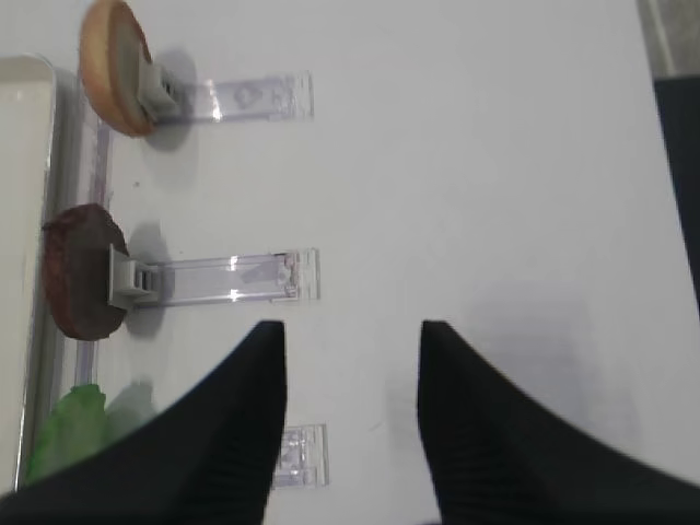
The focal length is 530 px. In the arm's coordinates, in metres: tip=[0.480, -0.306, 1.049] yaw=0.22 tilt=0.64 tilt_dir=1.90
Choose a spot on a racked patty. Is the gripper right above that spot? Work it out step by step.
Racked patty: pixel (80, 272)
Spot straight below the gripper: (378, 376)
Offset right in the picture ~ -0.179 m
Offset up in the picture ~ 0.060 m
Picture right, in the arm's axes = (cos(yaw), sin(yaw)) = (cos(0.22), sin(0.22)) = (0.976, 0.218)
Picture up, in the arm's axes = (-sin(yaw), cos(yaw)) = (-0.218, 0.976)
Move = offset right * picture right + offset up * picture up = -0.179 * (0.976, 0.218) + 0.060 * (-0.218, 0.976) = (-0.188, 0.020) m
Goal = tip + move = (0.480, -0.306) + (-0.188, 0.020) = (0.292, -0.286) m
Distance to move = sqrt((-0.188)**2 + 0.020**2) = 0.189 m
Lined up (within 0.02 m)? 0.189 >= 0.02, so no
